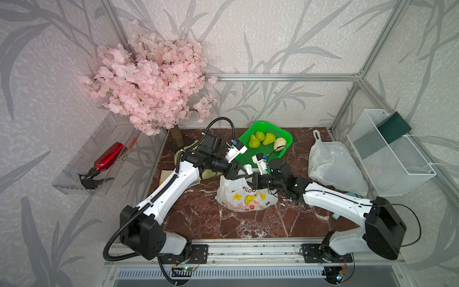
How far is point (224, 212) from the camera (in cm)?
86.9
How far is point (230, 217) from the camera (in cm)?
85.4
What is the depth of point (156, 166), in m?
1.071
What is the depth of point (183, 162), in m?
0.538
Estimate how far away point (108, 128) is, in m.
0.753
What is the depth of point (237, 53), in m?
0.891
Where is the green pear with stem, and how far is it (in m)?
(253, 143), 1.071 m
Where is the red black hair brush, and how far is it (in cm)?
(88, 180), 59.6 cm
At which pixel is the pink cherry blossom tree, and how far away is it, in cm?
(156, 83), 73.2 cm
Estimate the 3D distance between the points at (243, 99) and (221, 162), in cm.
57.5
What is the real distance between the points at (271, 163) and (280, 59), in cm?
58.8
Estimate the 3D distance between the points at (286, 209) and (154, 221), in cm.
65.2
